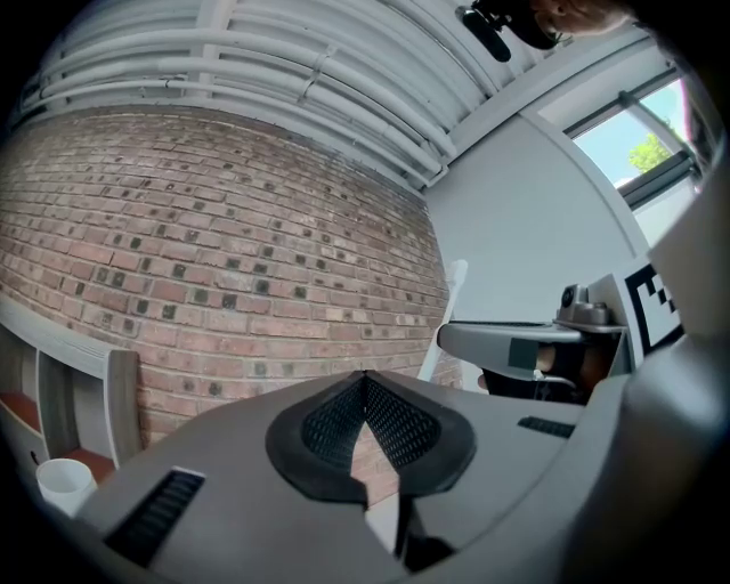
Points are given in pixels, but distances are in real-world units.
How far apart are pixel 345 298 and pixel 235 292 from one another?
0.351 m

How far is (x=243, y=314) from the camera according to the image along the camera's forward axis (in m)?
0.411

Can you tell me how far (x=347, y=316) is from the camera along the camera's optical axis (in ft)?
1.947

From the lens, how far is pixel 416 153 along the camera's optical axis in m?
0.874

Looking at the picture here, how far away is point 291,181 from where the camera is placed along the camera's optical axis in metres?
0.630

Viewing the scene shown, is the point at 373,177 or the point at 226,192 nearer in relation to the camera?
the point at 226,192

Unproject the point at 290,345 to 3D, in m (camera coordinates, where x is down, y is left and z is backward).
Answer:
(0.157, 0.210, -0.458)

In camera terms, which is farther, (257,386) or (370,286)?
(370,286)

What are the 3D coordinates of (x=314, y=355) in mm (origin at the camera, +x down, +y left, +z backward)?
(195, 148, -487)

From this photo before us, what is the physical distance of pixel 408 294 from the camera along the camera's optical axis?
32.33 inches

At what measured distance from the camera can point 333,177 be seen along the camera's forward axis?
78.7 cm

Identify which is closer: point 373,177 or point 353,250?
point 353,250

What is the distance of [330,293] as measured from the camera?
58.3 centimetres

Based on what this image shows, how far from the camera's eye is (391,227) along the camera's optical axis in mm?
921

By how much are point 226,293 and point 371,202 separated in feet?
2.676

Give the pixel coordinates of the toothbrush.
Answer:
(446, 317)

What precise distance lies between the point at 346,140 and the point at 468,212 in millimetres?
947

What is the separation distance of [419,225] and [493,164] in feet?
2.466
